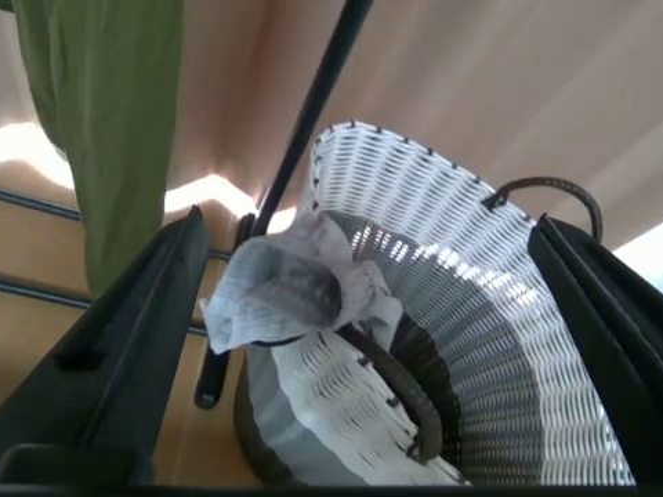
Input: Tell me if point [93, 158] is farther away than point [78, 276]. Write 1 for yes and 0 for no.
Output: 0
Input: in the picture how much farther away point [427, 293] is than point [381, 152]
I need it in meters.
Output: 0.122 meters
Input: Could you estimate how far point [390, 449] is from the camera, in meters?
Output: 0.404 meters
Input: How far into the scene is point [402, 260], counting from the camera, in meters?
Output: 0.719 meters
Input: How much distance separates the camera from point [502, 222], in meters?
Output: 0.603 meters
Input: distance point [381, 152] and point [93, 158]
I need it in meters.
Output: 0.369 meters
